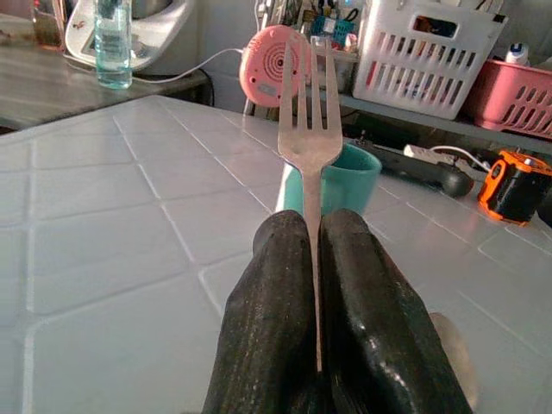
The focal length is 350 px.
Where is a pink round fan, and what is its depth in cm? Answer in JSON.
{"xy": [268, 64], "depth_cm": 66.5}
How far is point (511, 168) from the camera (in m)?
0.490
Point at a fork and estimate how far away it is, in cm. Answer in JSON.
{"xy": [310, 150], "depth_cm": 12.3}
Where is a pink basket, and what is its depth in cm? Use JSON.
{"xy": [517, 90], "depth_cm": 65.0}
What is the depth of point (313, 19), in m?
0.847
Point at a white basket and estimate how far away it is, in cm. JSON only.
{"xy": [427, 57], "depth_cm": 65.2}
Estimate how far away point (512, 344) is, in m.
0.268
